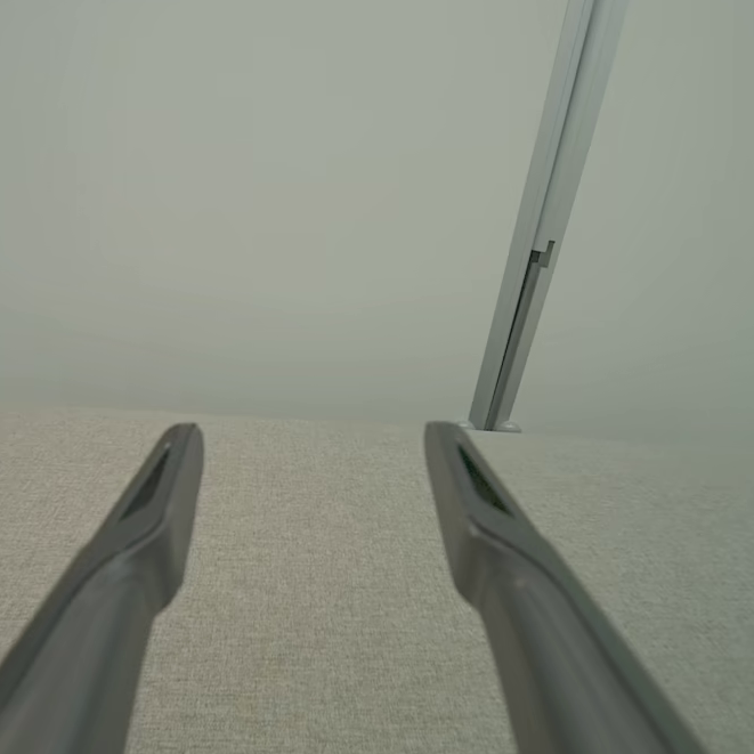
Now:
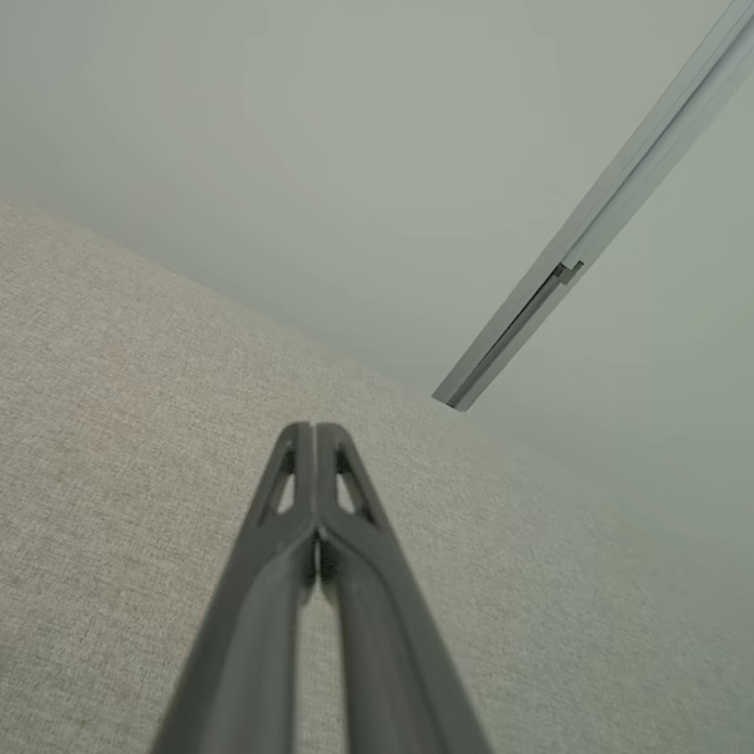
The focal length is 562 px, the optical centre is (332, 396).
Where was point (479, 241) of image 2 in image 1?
[447, 263]
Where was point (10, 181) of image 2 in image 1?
[22, 386]
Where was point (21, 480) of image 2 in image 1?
hidden
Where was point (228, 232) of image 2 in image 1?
[220, 351]
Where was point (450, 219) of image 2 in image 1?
[411, 256]
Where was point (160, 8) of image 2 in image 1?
[88, 194]
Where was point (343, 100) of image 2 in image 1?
[272, 199]
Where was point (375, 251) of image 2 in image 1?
[356, 312]
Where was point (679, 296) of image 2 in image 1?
[662, 230]
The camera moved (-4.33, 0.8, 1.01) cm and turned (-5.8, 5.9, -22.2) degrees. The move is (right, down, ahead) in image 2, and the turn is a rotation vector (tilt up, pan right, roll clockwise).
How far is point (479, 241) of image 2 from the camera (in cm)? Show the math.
Match in image 1: (447, 263)
Lens distortion: small
Corrected for the turn = (447, 263) rotated by (5.8, -5.9, 22.2) degrees = (444, 249)
Shift in x = 444 - 479 = -35 px
Pixels from centre = 444 - 332 = 112 px
Depth = (focal length × move right - pixels from centre × move ahead) / shift = (562 × (-4.33) - 112 × 1.01) / (-35) = (-2433.46 - 113.12) / (-35) = -2546.58 / (-35) = 72.8 cm
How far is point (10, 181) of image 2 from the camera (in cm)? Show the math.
Match in image 1: (22, 386)
Lens distortion: small
Corrected for the turn = (22, 386) rotated by (5.8, -5.9, 22.2) degrees = (-22, 189)
Shift in x = -22 - 10 = -32 px
Pixels from centre = -22 - 332 = -354 px
Depth = (focal length × move right - pixels from centre × move ahead) / shift = (562 × (-4.33) - (-354) × 1.01) / (-32) = (-2433.46 - (-357.54)) / (-32) = -2075.92 / (-32) = 64.9 cm
